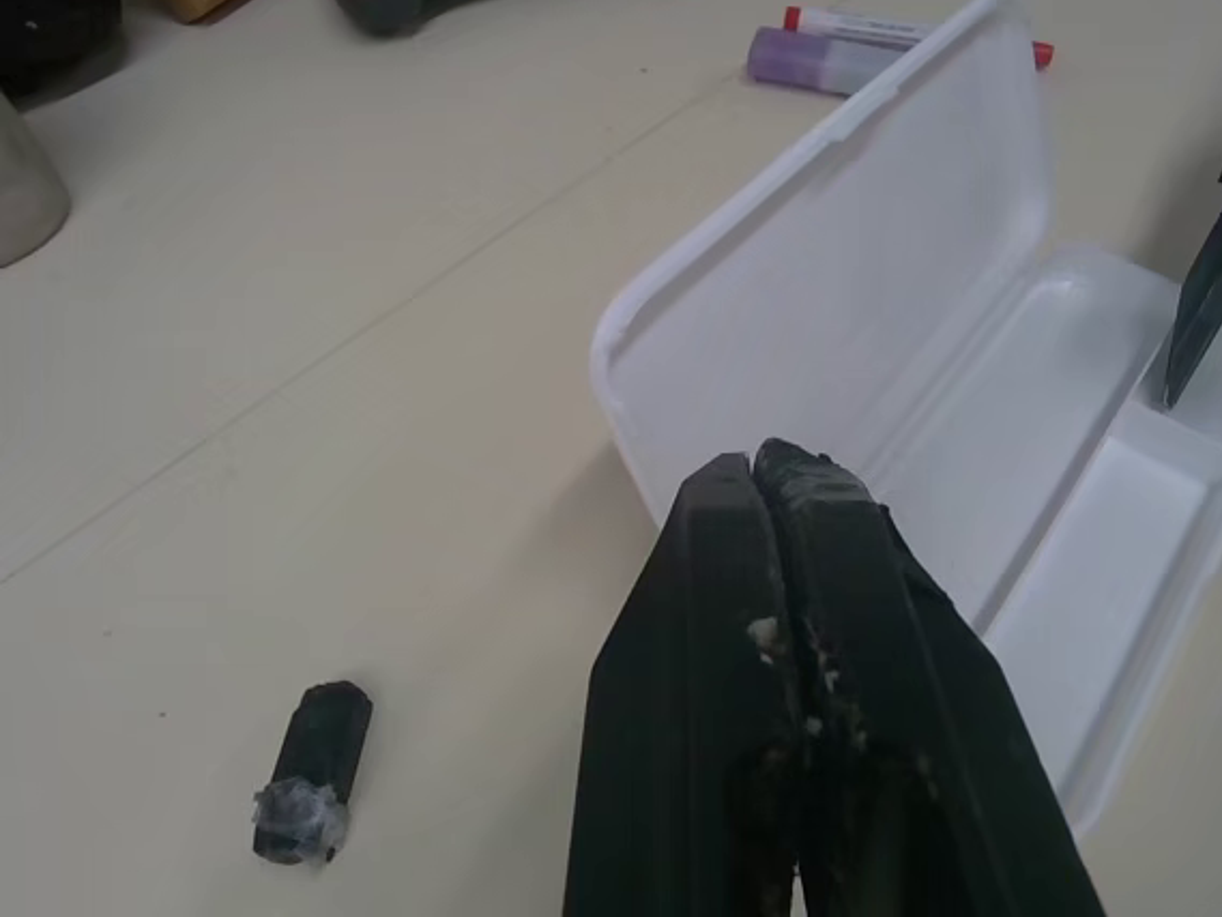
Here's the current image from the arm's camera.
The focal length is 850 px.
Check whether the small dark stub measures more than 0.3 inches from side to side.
Yes
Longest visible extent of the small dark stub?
That's around 1.5 inches.
